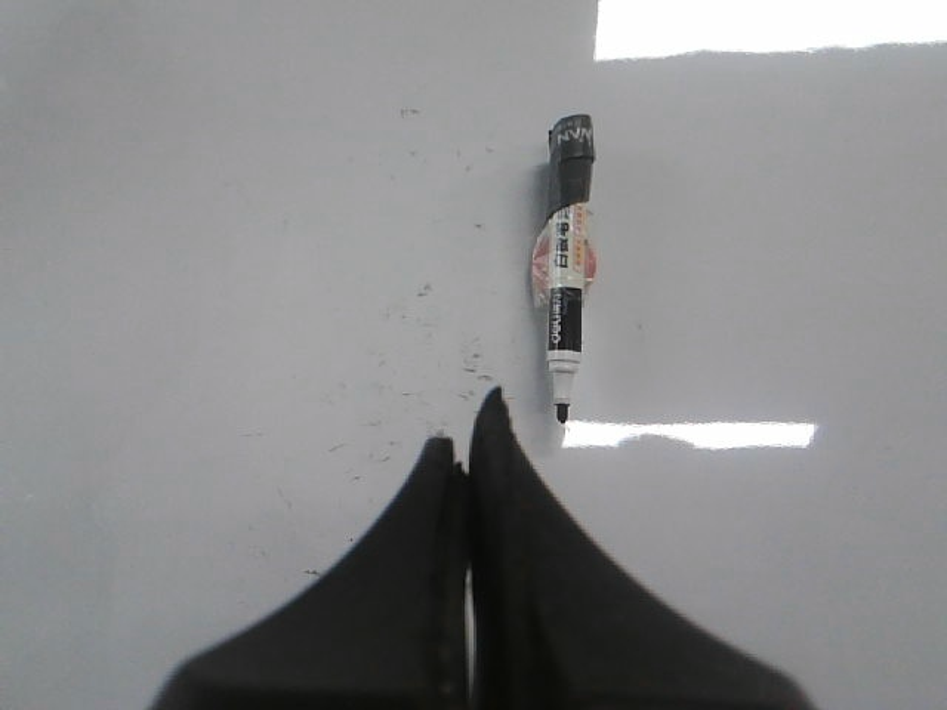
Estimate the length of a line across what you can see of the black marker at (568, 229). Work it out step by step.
True span: about 13.9 cm
Endpoints: (562, 422), (572, 116)
Apparent span = sqrt((572 - 562)^2 + (422 - 116)^2) = 306 px
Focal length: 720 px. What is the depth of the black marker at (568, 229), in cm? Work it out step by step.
Depth = focal length * true span / apparent span = 720 * 13.9 / 306 = 32.7 cm
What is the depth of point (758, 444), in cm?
32.8
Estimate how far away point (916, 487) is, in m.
0.318
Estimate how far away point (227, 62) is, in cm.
38.9
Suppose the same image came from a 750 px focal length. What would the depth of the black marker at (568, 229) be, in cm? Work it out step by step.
Depth = focal length * true span / apparent span = 750 * 13.9 / 306 = 34.1 cm
